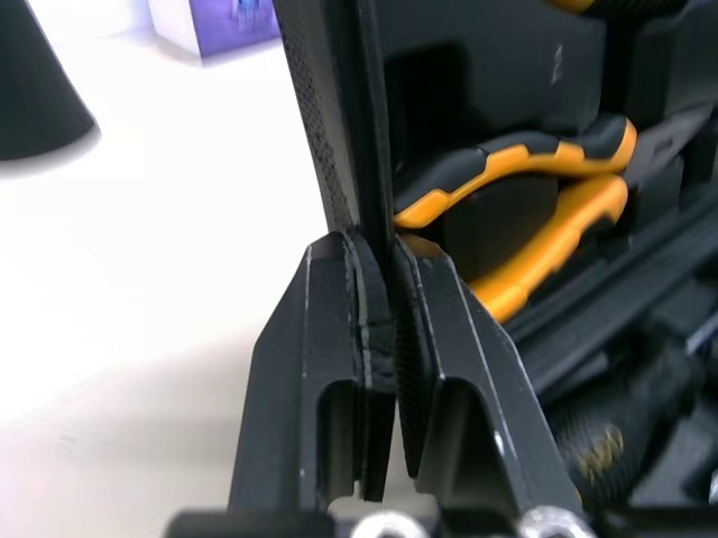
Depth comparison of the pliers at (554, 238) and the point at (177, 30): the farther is the point at (177, 30).
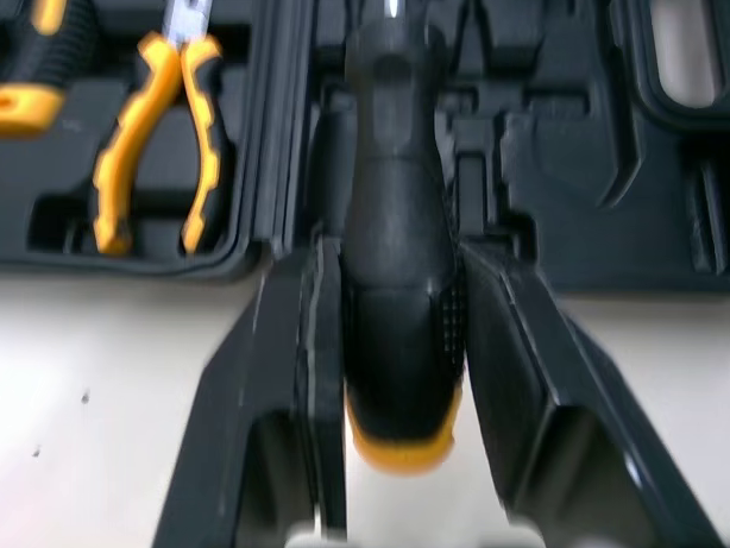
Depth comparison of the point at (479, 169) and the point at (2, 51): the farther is the point at (2, 51).
